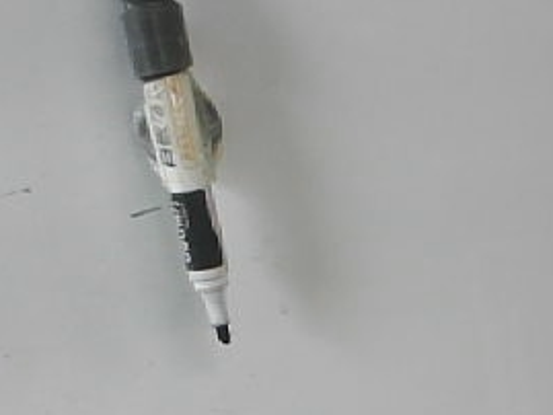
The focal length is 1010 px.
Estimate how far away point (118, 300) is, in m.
0.383
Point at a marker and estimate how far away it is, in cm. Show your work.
Position in the image: (181, 122)
Edge pixels: (151, 149), (218, 135)
Span in pixels = √((218 − 151)² + (149 − 135)²) = 68 px
True span ≈ 2.4 cm
Depth = focal length × true span / span in pixels = 1010 × 2.4 / 68 = 35.6 cm
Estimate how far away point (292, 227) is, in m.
0.388
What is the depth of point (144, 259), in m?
0.380
